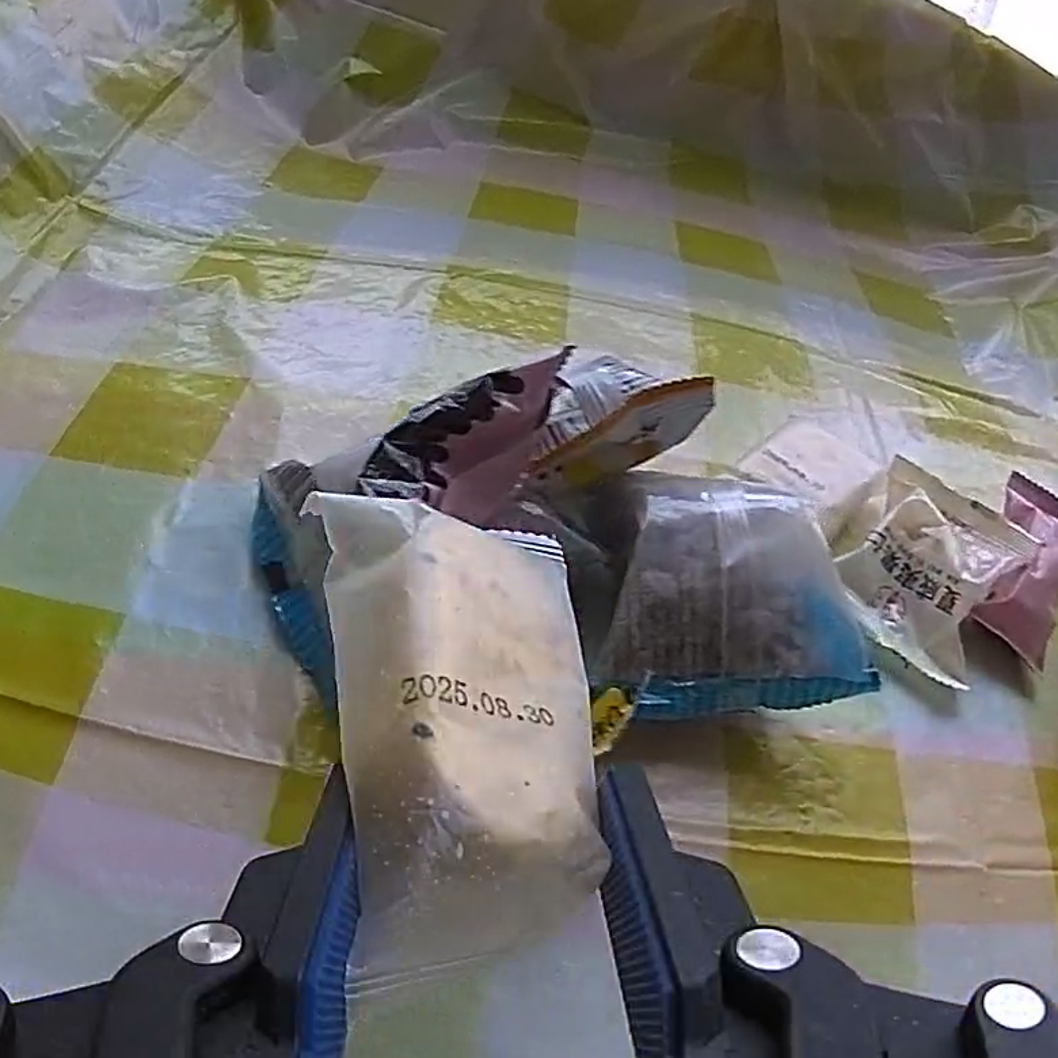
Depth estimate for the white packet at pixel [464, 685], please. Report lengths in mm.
116 mm.

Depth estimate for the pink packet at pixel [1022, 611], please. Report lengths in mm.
244 mm.

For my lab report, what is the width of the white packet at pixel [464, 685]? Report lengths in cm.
3.5 cm.

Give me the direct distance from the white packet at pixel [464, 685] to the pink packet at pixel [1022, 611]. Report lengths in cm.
22.6 cm.

